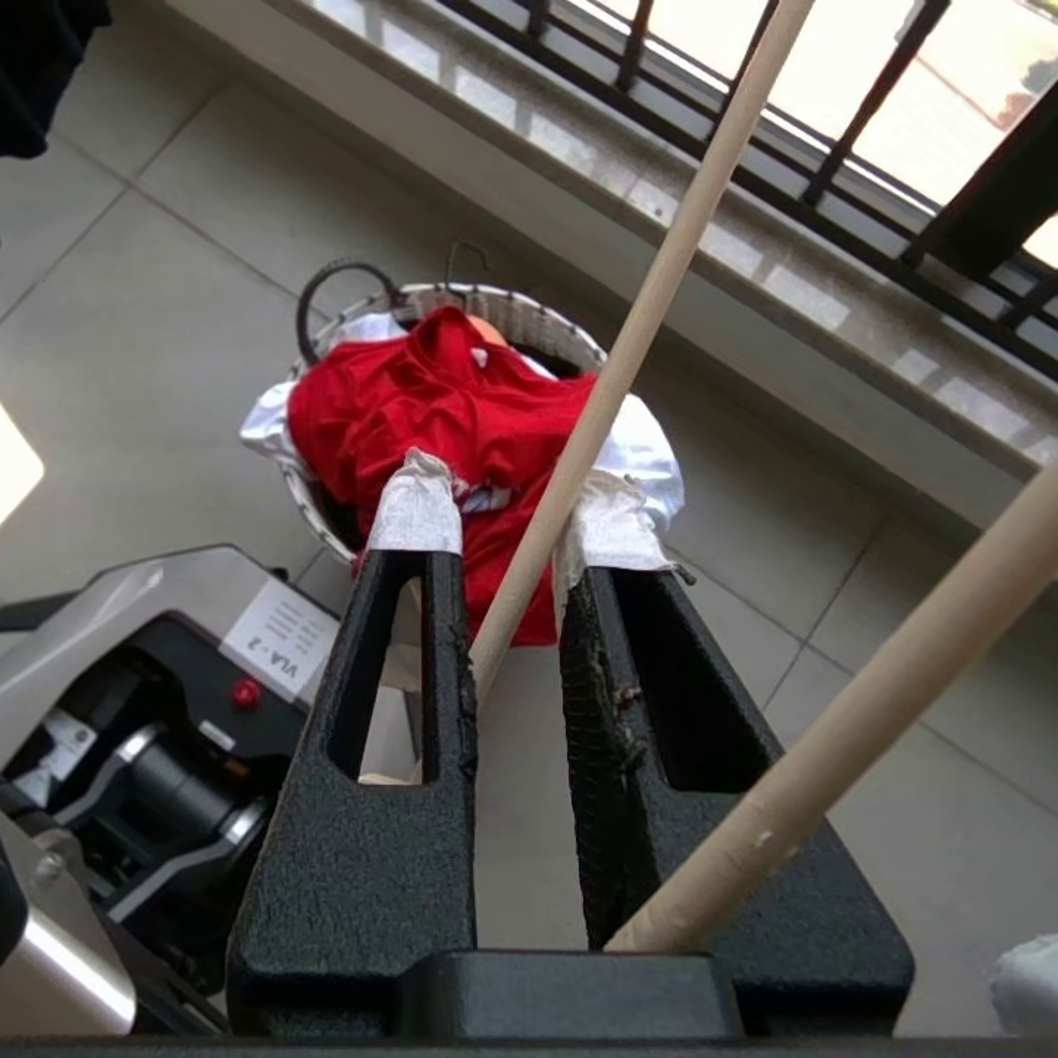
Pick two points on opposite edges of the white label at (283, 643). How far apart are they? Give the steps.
Real span: about 9.6 cm
Endpoints: (259, 678), (312, 604)
Span in the image = sqrt((312 - 259)^2 + (678 - 604)^2) = 91 px
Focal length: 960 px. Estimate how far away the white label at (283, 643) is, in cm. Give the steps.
Distance from the camera = focal length * real span / span in the image = 960 * 9.6 / 91 = 101.3 cm
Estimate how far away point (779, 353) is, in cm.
114.9
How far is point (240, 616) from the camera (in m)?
1.030
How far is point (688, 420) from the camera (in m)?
1.315
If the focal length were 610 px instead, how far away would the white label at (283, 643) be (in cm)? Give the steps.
Distance from the camera = focal length * real span / span in the image = 610 * 9.6 / 91 = 64.4 cm
